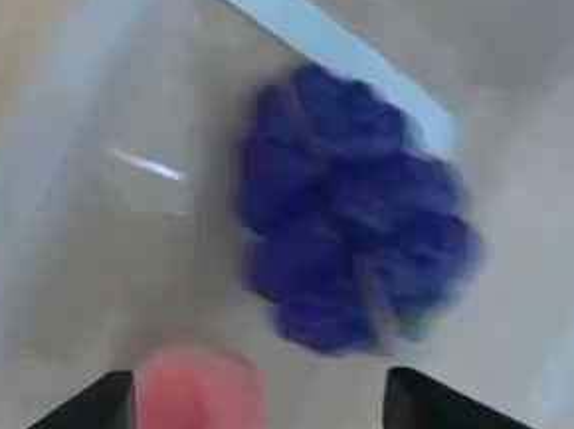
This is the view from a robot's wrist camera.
**Question:** Could you check if the blue-purple bumpy fruit @ 357,208 is to the left or right of the pink fruit @ 198,414 in this image?
**Answer:** right

**Question:** Is the blue-purple bumpy fruit @ 357,208 too wide to fit in the gripper, which opens to 4.2 cm?
**Answer:** yes

